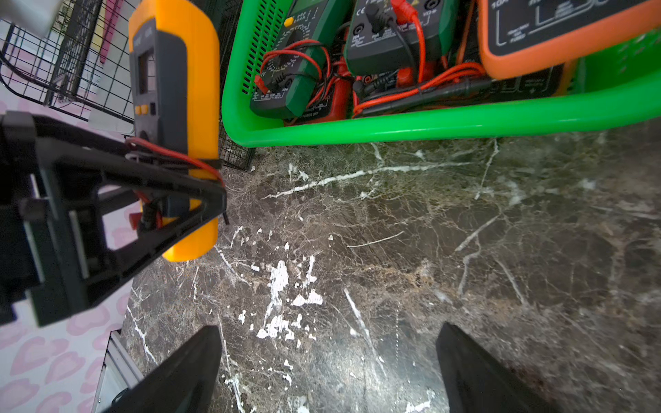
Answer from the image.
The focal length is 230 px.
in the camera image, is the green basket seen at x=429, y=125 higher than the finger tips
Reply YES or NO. YES
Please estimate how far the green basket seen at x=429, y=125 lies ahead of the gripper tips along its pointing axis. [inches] roughly 3.4 in
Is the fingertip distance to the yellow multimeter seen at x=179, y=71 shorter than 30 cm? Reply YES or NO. YES
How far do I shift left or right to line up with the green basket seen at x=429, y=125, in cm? right 6.1 cm
